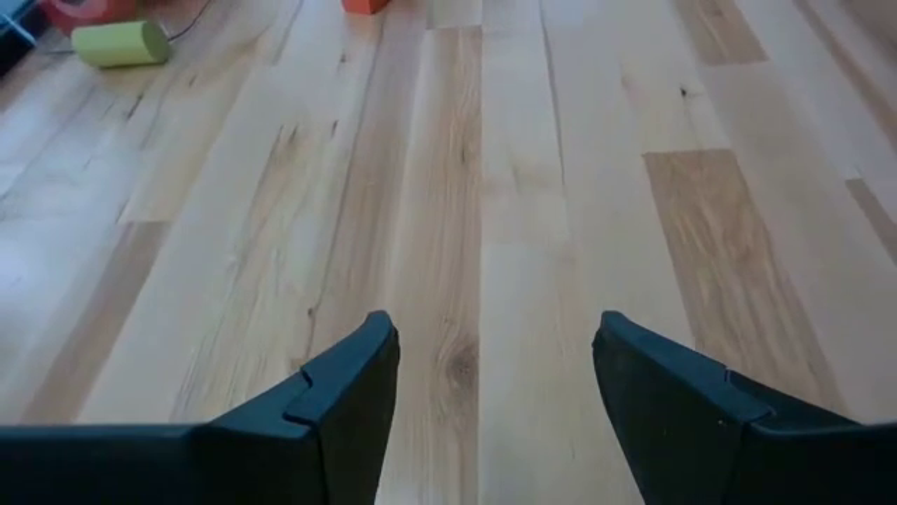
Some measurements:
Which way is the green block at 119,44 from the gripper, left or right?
left
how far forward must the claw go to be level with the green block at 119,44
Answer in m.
roughly 0.282 m
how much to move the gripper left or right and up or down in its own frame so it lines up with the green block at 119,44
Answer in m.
0.267 m to the left, then 0.092 m up
